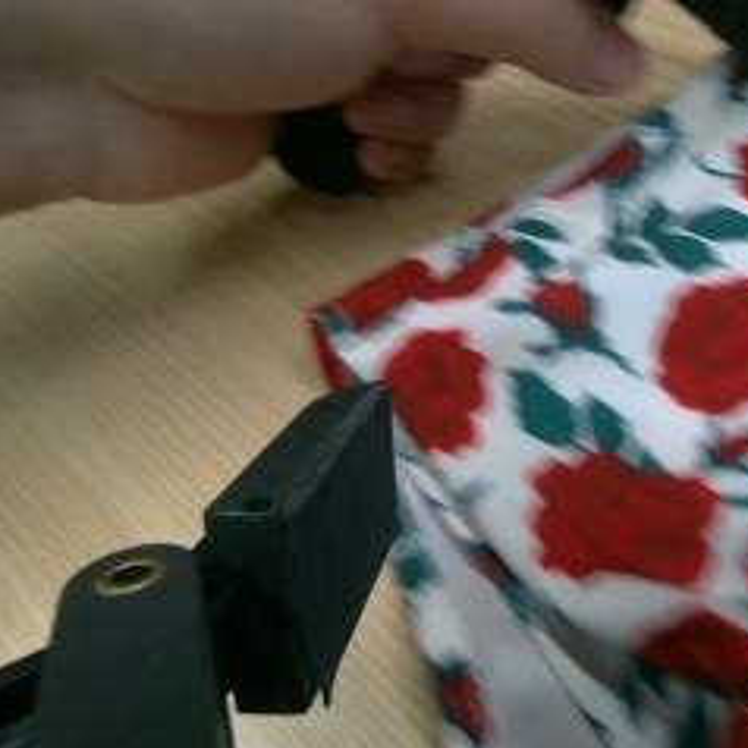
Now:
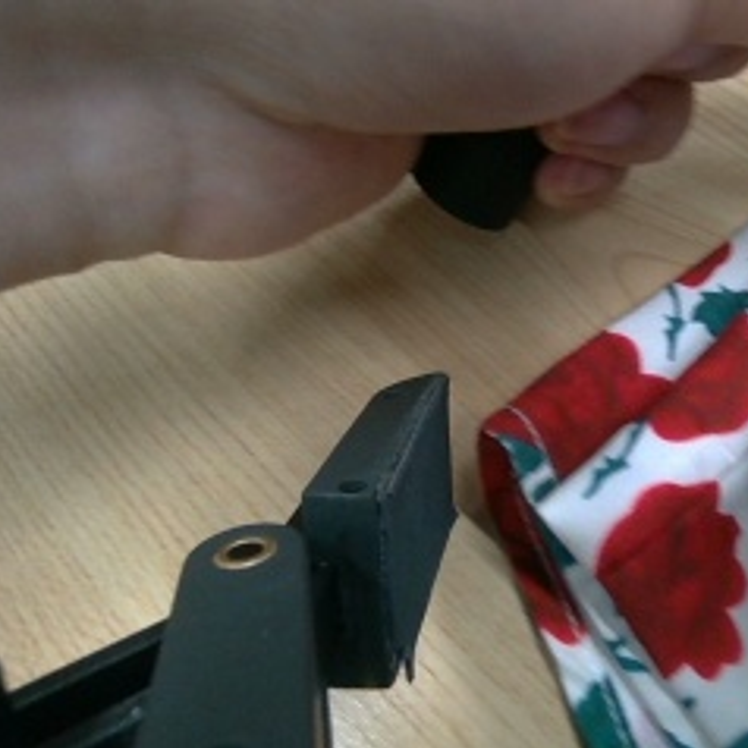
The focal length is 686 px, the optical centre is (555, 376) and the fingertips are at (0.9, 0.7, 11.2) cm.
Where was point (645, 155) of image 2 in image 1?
[427, 135]
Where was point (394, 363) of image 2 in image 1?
[271, 300]
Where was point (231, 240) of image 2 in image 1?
[121, 186]
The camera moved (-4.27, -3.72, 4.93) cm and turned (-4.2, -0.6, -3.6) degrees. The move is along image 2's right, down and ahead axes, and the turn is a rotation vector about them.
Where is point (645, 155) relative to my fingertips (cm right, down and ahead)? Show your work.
Match in image 1: (427, 135)
Lens distortion: small
Corrected for the turn = (427, 135) rotated by (4.2, 0.6, 3.6) degrees = (448, 70)
Disparity in x = 448 - 645 = -197 px
Pixels from centre = 448 - 555 = -107 px
Depth = (focal length × move right - pixels from centre × move ahead) / disparity = (686 × (-4.27) - (-107) × 4.93) / (-197) = (-2929.22 - (-527.51)) / (-197) = -2401.71 / (-197) = 12.2 cm
Right of the camera = (x - centre x) × depth / focal length = (645 - 555) × 12.2 / 686 = 1.6 cm
Down from the camera = (y - centre y) × depth / focal length = (155 - 376) × 12.2 / 686 = -3.9 cm
Offset = (right, down, depth) - fingertips = (1.6, -3.9, 12.2) - (0.9, 0.7, 11.2) = (0.7, -4.6, 1.0) cm
Between the fingers? no
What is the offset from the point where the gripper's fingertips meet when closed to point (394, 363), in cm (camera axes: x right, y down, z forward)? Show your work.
Match in image 1: (271, 300)
Lens distortion: small
Corrected for the turn = (271, 300) rotated by (4.2, 0.6, 3.6) degrees = (283, 231)
Disparity in y = 231 - 363 = -132 px
Pixels from centre = 231 - 376 = -145 px
Depth = (focal length × move down - pixels from centre × move ahead) / disparity = (686 × (-3.72) - (-145) × 4.93) / (-132) = (-2551.92 - (-714.85)) / (-132) = -1837.07 / (-132) = 13.9 cm
Right of the camera = (x - centre x) × depth / focal length = (394 - 555) × 13.9 / 686 = -3.3 cm
Down from the camera = (y - centre y) × depth / focal length = (363 - 376) × 13.9 / 686 = -0.3 cm
Offset = (right, down, depth) - fingertips = (-3.3, -0.3, 13.9) - (0.9, 0.7, 11.2) = (-4.2, -1.0, 2.7) cm
Between the fingers? no
